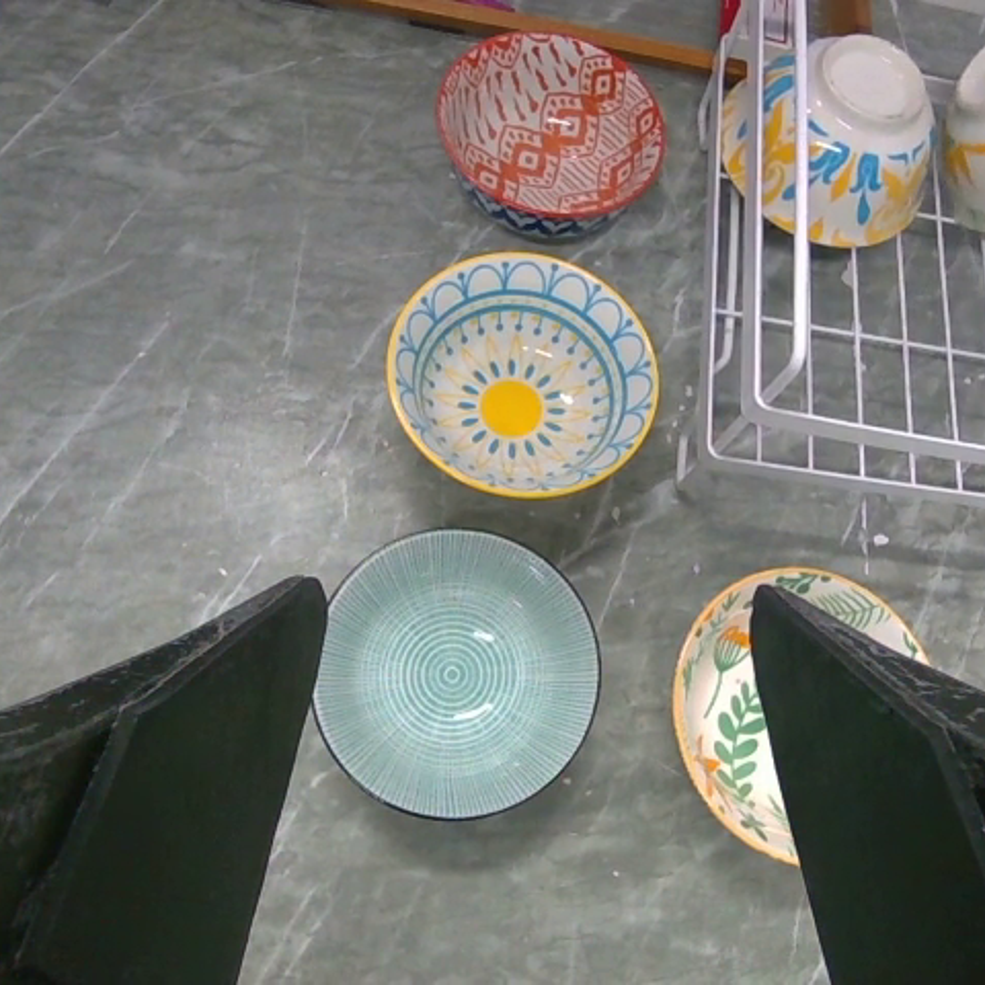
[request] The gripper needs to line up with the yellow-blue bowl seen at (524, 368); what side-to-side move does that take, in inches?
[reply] left: 0.5 inches
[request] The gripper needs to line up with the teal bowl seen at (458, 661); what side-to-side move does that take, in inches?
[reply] left: 1.6 inches
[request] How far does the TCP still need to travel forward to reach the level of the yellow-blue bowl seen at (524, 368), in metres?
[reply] 0.233 metres
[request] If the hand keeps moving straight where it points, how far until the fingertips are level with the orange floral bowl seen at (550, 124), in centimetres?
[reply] 37.2 centimetres
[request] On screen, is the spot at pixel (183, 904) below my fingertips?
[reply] yes
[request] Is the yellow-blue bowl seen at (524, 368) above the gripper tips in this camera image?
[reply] yes
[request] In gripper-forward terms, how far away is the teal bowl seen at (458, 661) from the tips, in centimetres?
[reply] 9.2 centimetres
